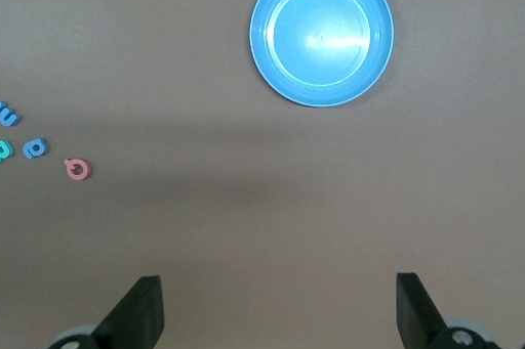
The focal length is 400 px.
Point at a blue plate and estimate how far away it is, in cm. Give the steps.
Location: (321, 24)
Edge pixels: (249, 33), (393, 33)
Span in the image = 393 - 249 = 144 px
Actual span ≈ 19.7 cm
Depth = focal length × actual span / span in the image = 400 × 19.7 / 144 = 54.7 cm
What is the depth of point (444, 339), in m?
0.106
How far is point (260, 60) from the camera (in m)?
0.552
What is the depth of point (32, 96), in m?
0.583
